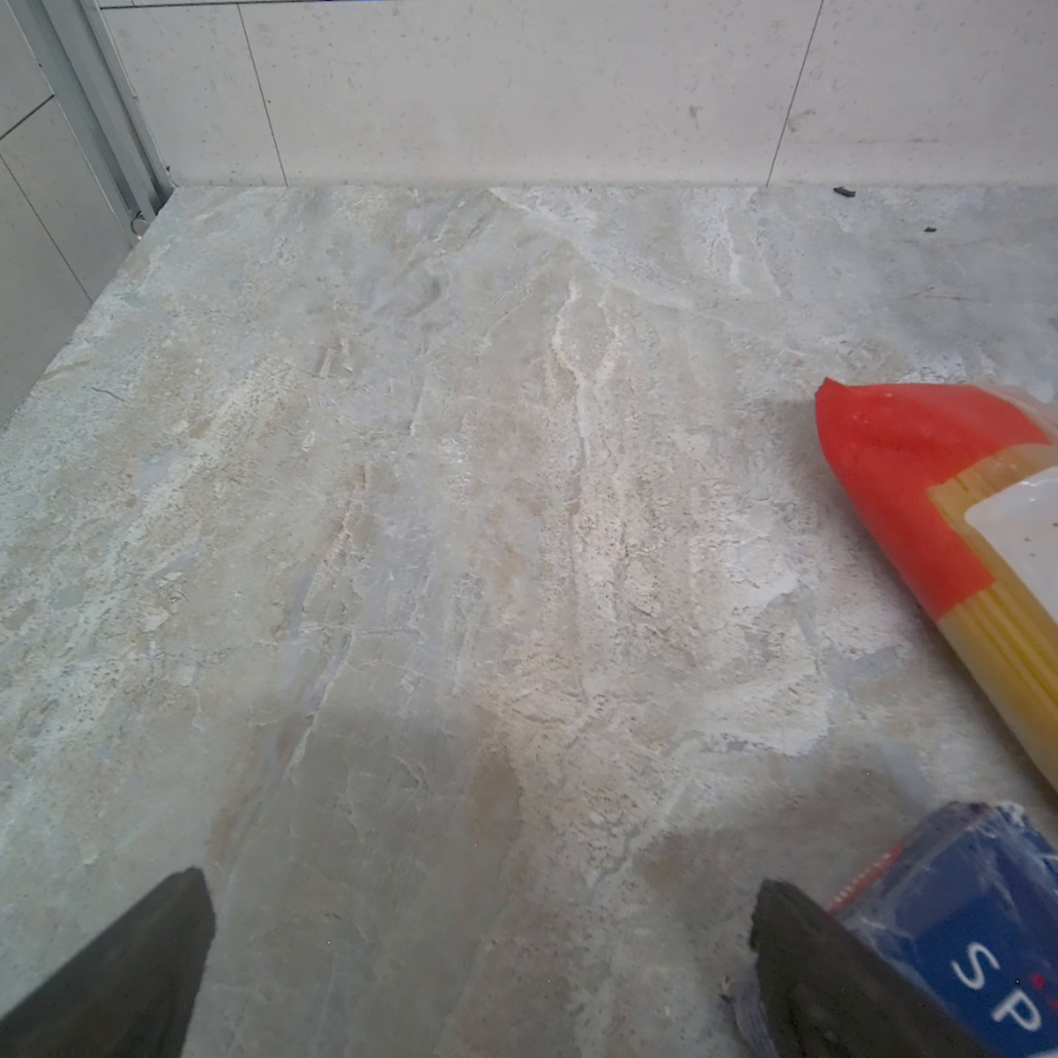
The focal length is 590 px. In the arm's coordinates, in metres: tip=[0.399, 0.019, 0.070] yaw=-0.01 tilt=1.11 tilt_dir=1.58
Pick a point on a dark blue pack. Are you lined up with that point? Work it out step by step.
Dark blue pack: pixel (971, 909)
Spot straight below the gripper: (499, 931)
Gap right in the image ≈ 0.095 m
Gap up in the image ≈ 0.000 m
Image right, in the arm's axes = (cos(yaw), sin(yaw)) = (cos(-0.01), sin(-0.01)) = (1.000, -0.010)
Image up, in the arm's axes = (-sin(yaw), cos(yaw)) = (0.010, 1.000)
Move = gap right * image right + gap up * image up = 0.095 * (1.000, -0.010) + 0.000 * (0.010, 1.000) = (0.095, -0.001) m
Goal = tip + move = (0.399, 0.019) + (0.095, -0.001) = (0.494, 0.018) m
Length of the move = sqrt(0.095^2 + (-0.001)^2) = 0.095 m
Lined up (within 0.02 m)? 0.095 >= 0.02, so no
